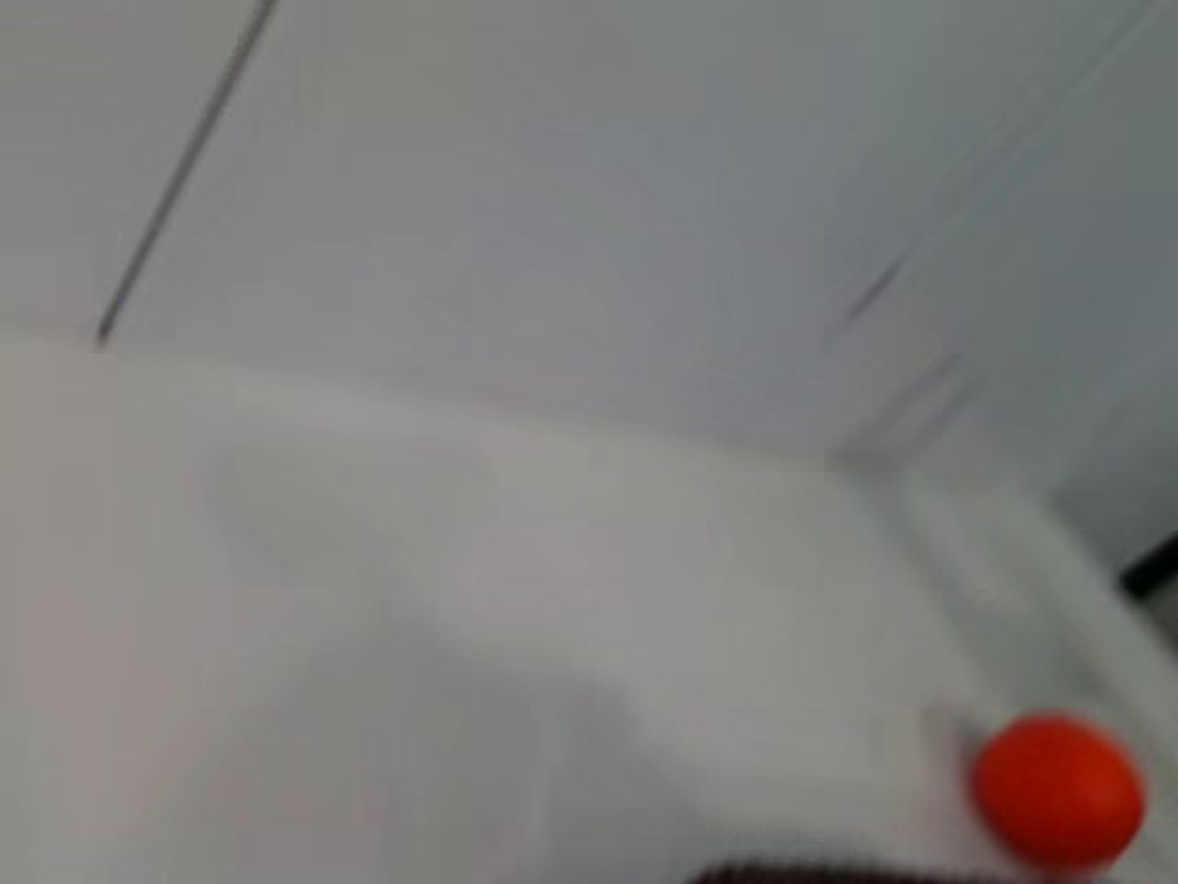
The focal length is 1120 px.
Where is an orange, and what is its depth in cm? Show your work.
Pixel: (1059, 794)
Endpoints: (1004, 847), (1113, 739)
Apparent size = √((1113 − 1004)² + (847 − 739)²) = 153 px
Physical size ≈ 7.8 cm
Depth = focal length × physical size ÷ apparent size = 1120 × 7.8 ÷ 153 = 57.1 cm
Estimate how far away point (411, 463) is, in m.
0.535
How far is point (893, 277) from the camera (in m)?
0.634
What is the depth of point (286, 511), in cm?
46.7
